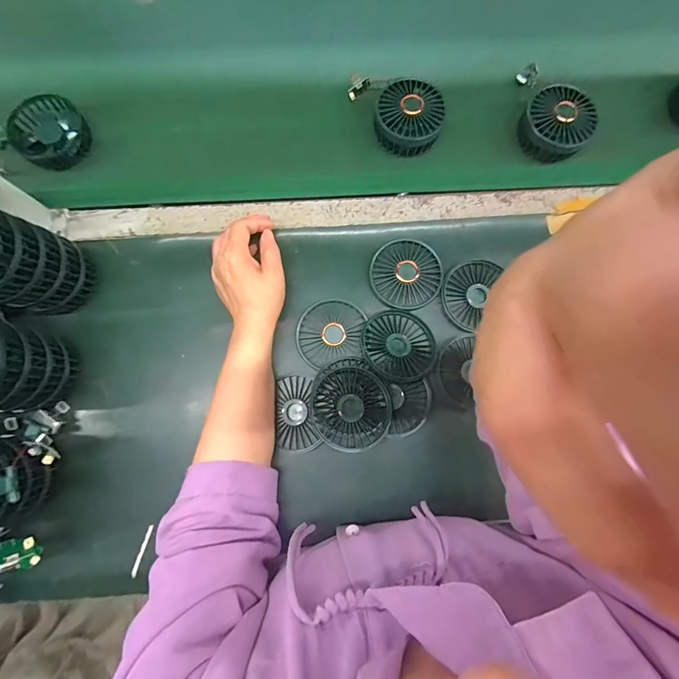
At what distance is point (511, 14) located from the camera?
1.879ft

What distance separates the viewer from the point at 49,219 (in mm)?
453

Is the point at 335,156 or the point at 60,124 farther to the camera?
the point at 335,156

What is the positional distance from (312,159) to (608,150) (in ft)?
1.57

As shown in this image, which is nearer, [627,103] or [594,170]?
[627,103]

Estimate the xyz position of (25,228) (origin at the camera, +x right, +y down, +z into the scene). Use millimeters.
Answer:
(-304, -107, 363)

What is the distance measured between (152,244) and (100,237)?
62 mm

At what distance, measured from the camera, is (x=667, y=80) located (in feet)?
1.58

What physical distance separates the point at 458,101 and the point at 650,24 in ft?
2.88

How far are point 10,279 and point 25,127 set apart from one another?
0.819 feet

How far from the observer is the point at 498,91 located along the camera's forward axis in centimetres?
49.2

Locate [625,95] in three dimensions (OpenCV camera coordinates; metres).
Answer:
(0.370, -0.316, 0.486)

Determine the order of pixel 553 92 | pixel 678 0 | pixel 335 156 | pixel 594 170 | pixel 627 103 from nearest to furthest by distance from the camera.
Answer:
1. pixel 553 92
2. pixel 627 103
3. pixel 594 170
4. pixel 335 156
5. pixel 678 0

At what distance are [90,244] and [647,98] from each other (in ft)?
2.36

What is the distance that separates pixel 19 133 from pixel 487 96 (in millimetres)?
592

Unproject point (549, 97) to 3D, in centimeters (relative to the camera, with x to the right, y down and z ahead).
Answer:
(24.9, -28.6, 44.5)

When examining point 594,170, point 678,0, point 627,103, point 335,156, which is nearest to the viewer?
point 627,103

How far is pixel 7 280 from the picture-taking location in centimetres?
34.6

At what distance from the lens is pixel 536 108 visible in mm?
448

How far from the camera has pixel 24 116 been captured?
18.32 inches

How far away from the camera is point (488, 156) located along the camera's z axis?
1.767 feet

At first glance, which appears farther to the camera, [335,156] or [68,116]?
[335,156]

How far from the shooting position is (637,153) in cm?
51.3
